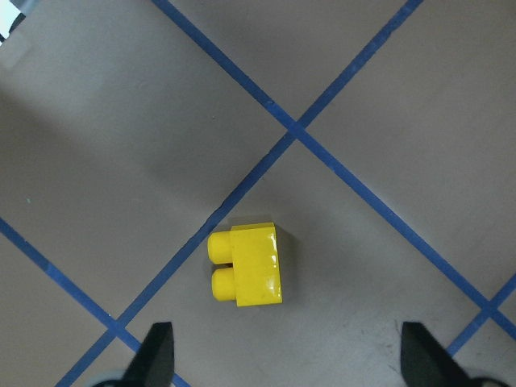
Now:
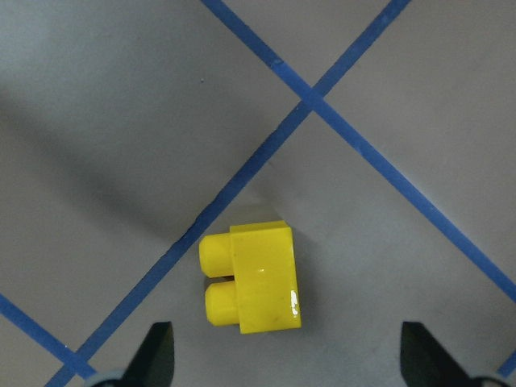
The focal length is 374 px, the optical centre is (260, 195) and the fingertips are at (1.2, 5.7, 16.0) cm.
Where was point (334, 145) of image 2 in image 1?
[313, 165]
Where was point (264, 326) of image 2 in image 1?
[254, 301]
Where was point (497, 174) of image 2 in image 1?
[445, 188]
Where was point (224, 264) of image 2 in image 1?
[226, 254]
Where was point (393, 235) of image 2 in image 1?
[359, 234]
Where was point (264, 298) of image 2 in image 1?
[254, 281]
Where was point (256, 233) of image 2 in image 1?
[250, 231]
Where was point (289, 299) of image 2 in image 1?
[273, 282]
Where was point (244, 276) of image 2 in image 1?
[240, 264]
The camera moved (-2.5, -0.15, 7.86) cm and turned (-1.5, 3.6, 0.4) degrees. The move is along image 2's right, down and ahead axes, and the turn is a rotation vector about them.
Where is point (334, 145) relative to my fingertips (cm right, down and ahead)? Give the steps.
Match in image 1: (313, 165)
Lens distortion: small
Corrected for the turn = (313, 165) rotated by (1.5, -3.6, -0.4) degrees = (289, 155)
Shift in x = 289 - 334 = -45 px
Pixels from centre = 289 - 260 = 29 px
Depth = (focal length × move right - pixels from centre × move ahead) / shift = (374 × (-2.5) - 29 × 7.86) / (-45) = (-935 - 227.94) / (-45) = -1162.94 / (-45) = 25.8 cm
Right of the camera = (x - centre x) × depth / focal length = (334 - 260) × 25.8 / 374 = 5.1 cm
Down from the camera = (y - centre y) × depth / focal length = (145 - 195) × 25.8 / 374 = -3.4 cm
Offset = (right, down, depth) - fingertips = (5.1, -3.4, 25.8) - (1.2, 5.7, 16.0) = (3.9, -9.1, 9.8) cm
Would the fingertips close on that exact spot? no
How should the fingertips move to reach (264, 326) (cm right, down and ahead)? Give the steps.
Match in image 1: (254, 301)
Lens distortion: small
Corrected for the turn = (254, 301) rotated by (1.5, -3.6, -0.4) degrees = (231, 291)
Shift in y = 291 - 326 = -35 px
Pixels from centre = 291 - 195 = 96 px
Depth = (focal length × move down - pixels from centre × move ahead) / shift = (374 × (-0.15) - 96 × 7.86) / (-35) = (-56.1 - 754.56) / (-35) = -810.66 / (-35) = 23.2 cm
Right of the camera = (x - centre x) × depth / focal length = (264 - 260) × 23.2 / 374 = 0.2 cm
Down from the camera = (y - centre y) × depth / focal length = (326 - 195) × 23.2 / 374 = 8.1 cm
Offset = (right, down, depth) - fingertips = (0.2, 8.1, 23.2) - (1.2, 5.7, 16.0) = (-1.0, 2.4, 7.2) cm
Would the fingertips close on that exact spot? no
